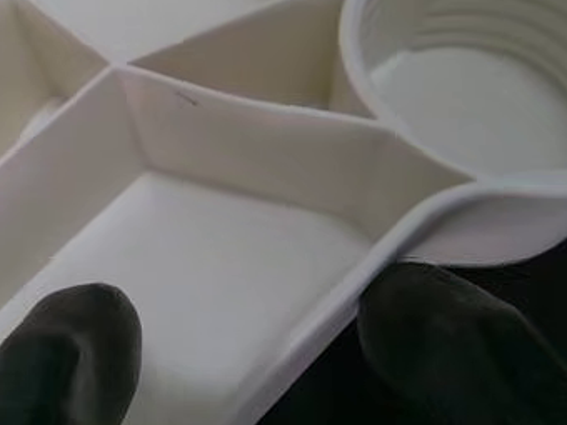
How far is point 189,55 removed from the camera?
12.4cm

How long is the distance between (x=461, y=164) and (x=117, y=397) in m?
0.056

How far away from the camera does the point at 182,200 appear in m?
0.127

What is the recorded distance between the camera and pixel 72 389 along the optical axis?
68 mm

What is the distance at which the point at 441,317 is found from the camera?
83 millimetres

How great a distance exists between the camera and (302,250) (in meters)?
0.120

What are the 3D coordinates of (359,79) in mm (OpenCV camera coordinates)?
(12, -21, 111)

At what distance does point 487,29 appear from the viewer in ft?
0.440

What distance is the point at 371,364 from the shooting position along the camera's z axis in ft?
0.312

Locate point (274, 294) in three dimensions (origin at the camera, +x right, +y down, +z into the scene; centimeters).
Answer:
(-0.2, 1.4, 11.6)

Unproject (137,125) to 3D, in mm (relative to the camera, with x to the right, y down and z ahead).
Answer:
(-27, -16, 123)

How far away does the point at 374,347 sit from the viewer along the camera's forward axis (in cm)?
9.4

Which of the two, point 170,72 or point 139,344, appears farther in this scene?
point 170,72

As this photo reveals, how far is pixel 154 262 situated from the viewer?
0.400 ft

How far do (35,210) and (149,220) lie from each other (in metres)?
0.021

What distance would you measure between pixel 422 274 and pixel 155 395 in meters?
0.046

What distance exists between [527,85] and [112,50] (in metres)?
0.081

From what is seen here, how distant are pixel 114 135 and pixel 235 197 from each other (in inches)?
0.99

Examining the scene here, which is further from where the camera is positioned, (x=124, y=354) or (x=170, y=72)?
(x=170, y=72)
